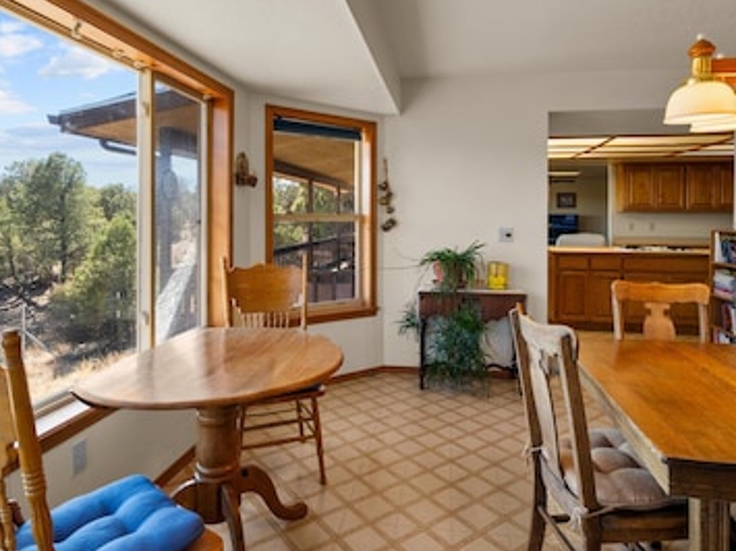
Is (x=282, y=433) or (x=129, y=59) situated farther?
(x=282, y=433)

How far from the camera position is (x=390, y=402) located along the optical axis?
3.46 meters

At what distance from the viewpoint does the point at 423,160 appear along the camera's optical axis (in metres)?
3.91

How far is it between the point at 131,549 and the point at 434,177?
10.8ft

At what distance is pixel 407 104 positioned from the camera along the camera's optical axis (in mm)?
3869

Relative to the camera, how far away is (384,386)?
3811 mm

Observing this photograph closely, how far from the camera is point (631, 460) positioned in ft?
5.17

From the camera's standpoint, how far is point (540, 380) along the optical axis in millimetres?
1501

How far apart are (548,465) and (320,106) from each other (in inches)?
116

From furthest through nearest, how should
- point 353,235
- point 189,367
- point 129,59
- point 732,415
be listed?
point 353,235 → point 129,59 → point 189,367 → point 732,415

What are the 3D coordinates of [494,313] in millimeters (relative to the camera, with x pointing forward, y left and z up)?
(3684, -980, -271)

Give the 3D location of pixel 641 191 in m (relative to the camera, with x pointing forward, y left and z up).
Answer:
(6.42, -3.79, 1.19)

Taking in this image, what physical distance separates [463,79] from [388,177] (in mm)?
994

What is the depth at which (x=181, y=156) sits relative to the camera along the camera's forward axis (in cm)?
276

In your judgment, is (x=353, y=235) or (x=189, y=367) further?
(x=353, y=235)

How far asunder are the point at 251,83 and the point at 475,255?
7.00 ft

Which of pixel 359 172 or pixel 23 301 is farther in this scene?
pixel 359 172

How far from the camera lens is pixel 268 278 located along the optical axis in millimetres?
2676

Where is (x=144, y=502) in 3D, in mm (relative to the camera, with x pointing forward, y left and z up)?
(1382, 599, -602)

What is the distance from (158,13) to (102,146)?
64 cm

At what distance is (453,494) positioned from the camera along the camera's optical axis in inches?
90.5

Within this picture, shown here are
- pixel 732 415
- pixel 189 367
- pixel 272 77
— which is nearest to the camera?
pixel 732 415

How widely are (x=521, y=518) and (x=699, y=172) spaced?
6069 millimetres
